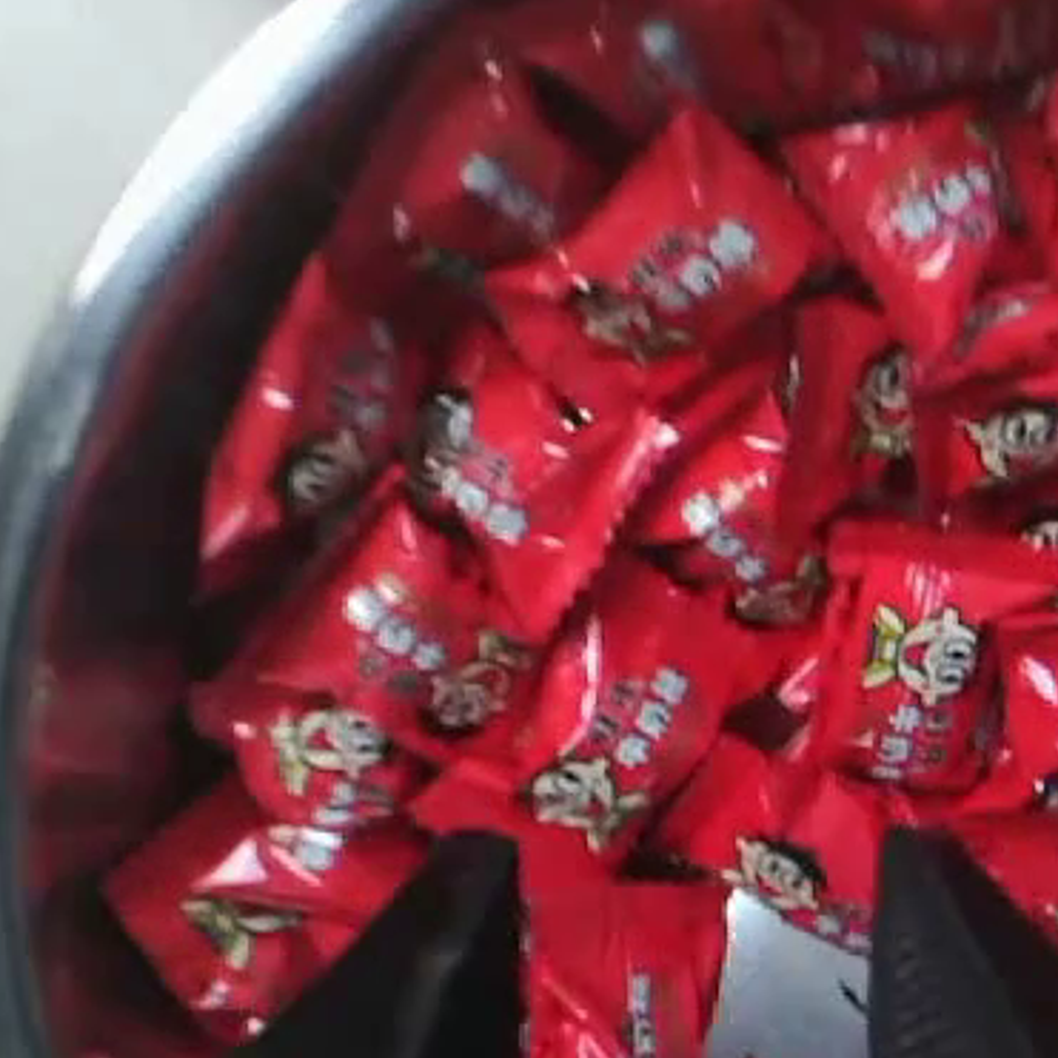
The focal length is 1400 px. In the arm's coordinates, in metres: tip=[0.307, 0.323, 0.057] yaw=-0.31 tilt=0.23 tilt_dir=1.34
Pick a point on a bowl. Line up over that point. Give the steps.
Bowl: pixel (785, 1008)
Where the gripper would land: (704, 753)
Error right in the picture ≈ 0.012 m
Error up in the picture ≈ -0.037 m
Picture right, in the arm's axes = (cos(yaw), sin(yaw)) = (cos(-0.31), sin(-0.31)) = (0.952, -0.305)
Picture up, in the arm's axes = (-sin(yaw), cos(yaw)) = (0.305, 0.952)
Move = error right × picture right + error up × picture up = 0.012 × (0.952, -0.305) + (-0.037) × (0.305, 0.952) = (0.000, -0.039) m
Goal = tip + move = (0.307, 0.323) + (0.000, -0.039) = (0.307, 0.284) m
Length of the move = √(0.000² + (-0.039)²) = 0.039 m
Lined up before moving (within 0.02 m)? 0.039 ≥ 0.02, so no
